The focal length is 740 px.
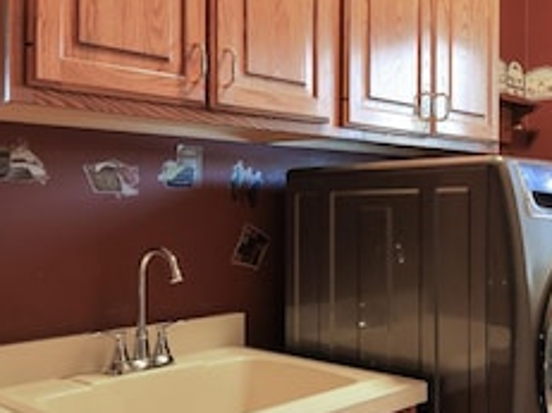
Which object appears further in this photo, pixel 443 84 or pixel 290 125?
pixel 443 84

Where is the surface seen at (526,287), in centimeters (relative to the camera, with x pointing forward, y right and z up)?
(140, 50, -16)

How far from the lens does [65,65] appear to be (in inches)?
52.1

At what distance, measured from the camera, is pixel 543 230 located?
1458 millimetres

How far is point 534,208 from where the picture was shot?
4.76ft

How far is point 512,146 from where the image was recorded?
297cm

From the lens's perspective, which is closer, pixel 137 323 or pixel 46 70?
pixel 46 70

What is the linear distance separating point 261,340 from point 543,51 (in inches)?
68.0

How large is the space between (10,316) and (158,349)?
12.8 inches

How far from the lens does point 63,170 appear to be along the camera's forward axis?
171cm

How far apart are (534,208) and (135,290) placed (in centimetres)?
95

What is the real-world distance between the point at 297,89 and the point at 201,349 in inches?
28.0

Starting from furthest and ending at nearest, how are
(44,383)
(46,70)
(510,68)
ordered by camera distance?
(510,68), (44,383), (46,70)

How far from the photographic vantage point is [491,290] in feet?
4.70

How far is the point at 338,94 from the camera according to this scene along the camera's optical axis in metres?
1.77

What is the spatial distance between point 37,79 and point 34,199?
431 millimetres

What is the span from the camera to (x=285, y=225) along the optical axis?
203 centimetres

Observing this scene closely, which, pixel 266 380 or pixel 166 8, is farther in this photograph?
pixel 266 380

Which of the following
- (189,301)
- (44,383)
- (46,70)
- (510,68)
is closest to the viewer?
(46,70)

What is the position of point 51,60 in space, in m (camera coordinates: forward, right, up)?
(1.31, -0.37, 0.24)

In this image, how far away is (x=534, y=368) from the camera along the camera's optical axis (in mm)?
1416

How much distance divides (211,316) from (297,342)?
0.23 metres

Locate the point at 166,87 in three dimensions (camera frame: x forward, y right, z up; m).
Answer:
(1.45, -0.20, 0.23)
